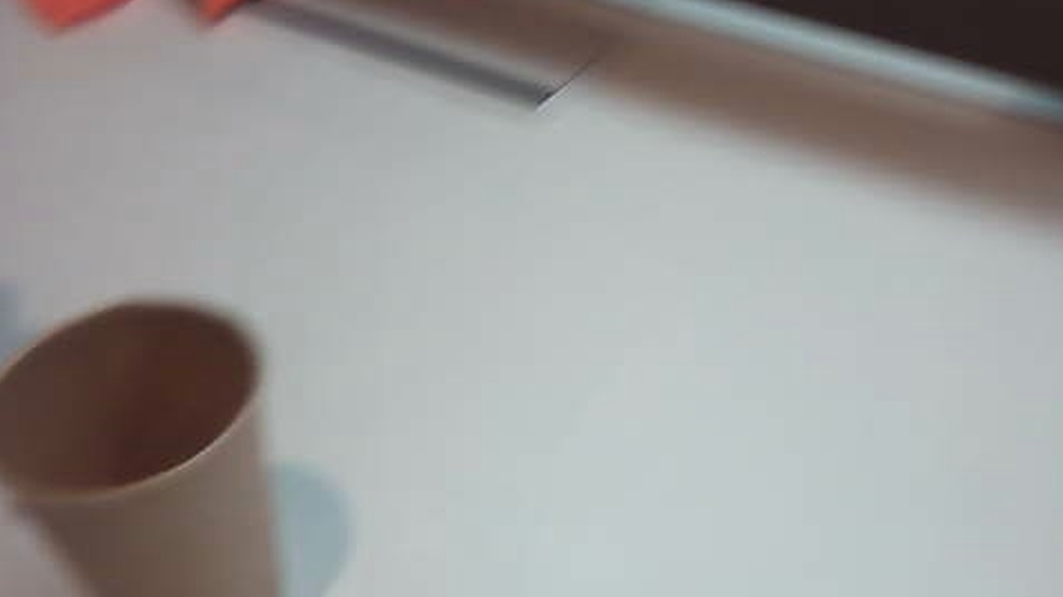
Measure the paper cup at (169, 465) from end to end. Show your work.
True span ≈ 10.5 cm
Opposite edges: (56, 329), (276, 593)
Apparent span = √((276 − 56)² + (593 − 329)²) = 344 px
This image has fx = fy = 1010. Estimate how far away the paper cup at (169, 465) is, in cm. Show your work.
Depth = focal length × true span ÷ apparent span = 1010 × 10.5 ÷ 344 = 30.8 cm
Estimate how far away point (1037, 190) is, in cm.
54.9
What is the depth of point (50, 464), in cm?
30.0
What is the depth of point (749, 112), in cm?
58.9
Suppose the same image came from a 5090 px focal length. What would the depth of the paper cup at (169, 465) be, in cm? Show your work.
Depth = focal length × true span ÷ apparent span = 5090 × 10.5 ÷ 344 = 155.4 cm
